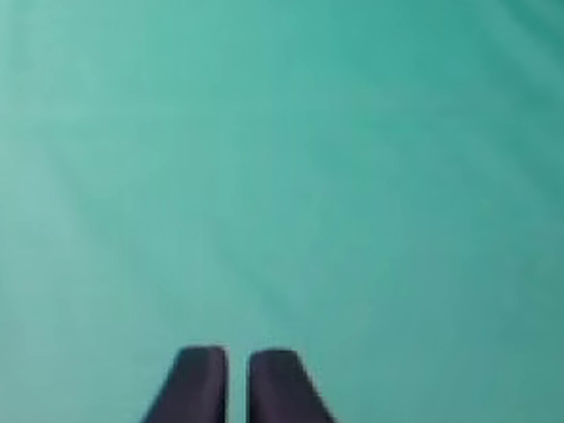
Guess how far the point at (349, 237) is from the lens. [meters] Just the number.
0.335
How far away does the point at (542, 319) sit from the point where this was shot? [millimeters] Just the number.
308
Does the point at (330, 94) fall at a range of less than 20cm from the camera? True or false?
false
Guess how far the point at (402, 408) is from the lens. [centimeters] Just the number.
28.2
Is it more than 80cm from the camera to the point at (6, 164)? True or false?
false
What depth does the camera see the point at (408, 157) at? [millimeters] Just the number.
368
